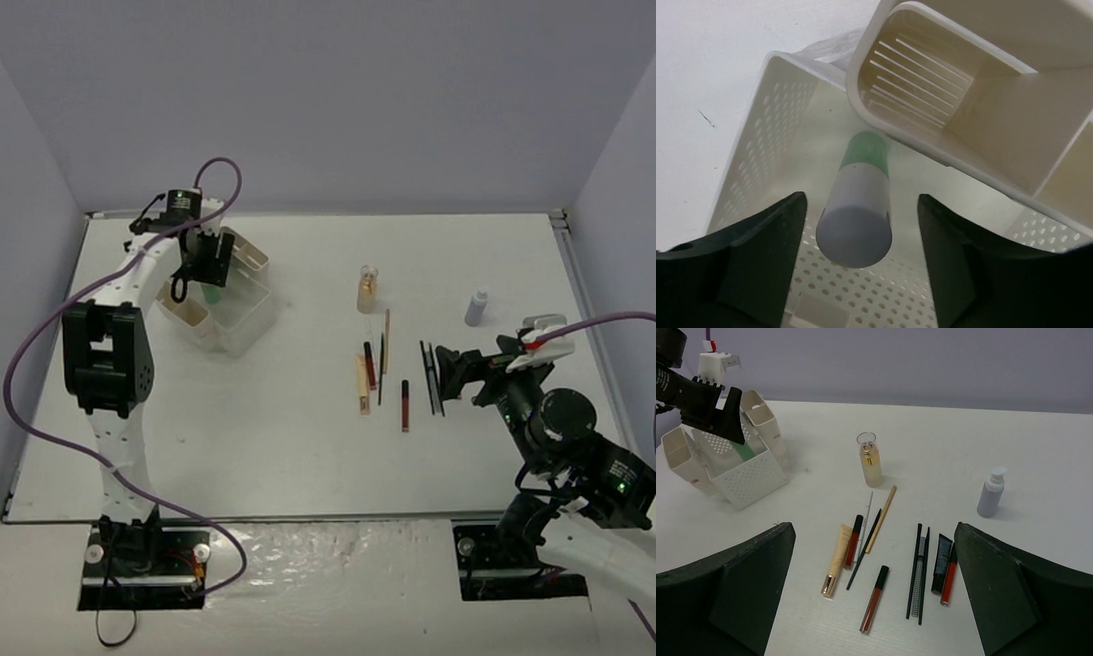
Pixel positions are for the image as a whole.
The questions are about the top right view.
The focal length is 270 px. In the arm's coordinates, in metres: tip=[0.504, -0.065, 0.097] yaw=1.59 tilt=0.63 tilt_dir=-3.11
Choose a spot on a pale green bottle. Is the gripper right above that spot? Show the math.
Pale green bottle: at (859, 195)
Going straight down, the gripper lands at: (861, 198)
Gap right in the picture ≈ 0.001 m
Gap up in the picture ≈ 0.020 m
Picture right, in the arm's axes = (cos(yaw), sin(yaw)) = (cos(1.59), sin(1.59)) = (-0.019, 1.000)
Picture up, in the arm's axes = (-sin(yaw), cos(yaw)) = (-1.000, -0.019)
Move = gap right × picture right + gap up × picture up = 0.001 × (-0.019, 1.000) + 0.020 × (-1.000, -0.019) = (-0.020, 0.001) m
New position = tip + move = (0.504, -0.065) + (-0.020, 0.001) = (0.484, -0.064) m
Length of the move = √((-0.020)² + 0.001²) = 0.02002 m
Lined up (within 0.02 m)? 0.02002 ≥ 0.02, so no
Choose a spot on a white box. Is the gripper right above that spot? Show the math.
White box: at (772, 123)
Going straight down, the gripper lands at: (861, 198)
Gap right in the picture ≈ -0.047 m
Gap up in the picture ≈ 0.042 m
Picture right, in the arm's axes = (cos(yaw), sin(yaw)) = (cos(1.59), sin(1.59)) = (-0.019, 1.000)
Picture up, in the arm's axes = (-sin(yaw), cos(yaw)) = (-1.000, -0.019)
Move = gap right × picture right + gap up × picture up = -0.047 × (-0.019, 1.000) + 0.042 × (-1.000, -0.019) = (-0.041, -0.048) m
New position = tip + move = (0.504, -0.065) + (-0.041, -0.048) = (0.463, -0.113) m
Length of the move = √((-0.041)² + (-0.048)²) = 0.063 m
Lined up (within 0.02 m)? 0.063 ≥ 0.02, so no
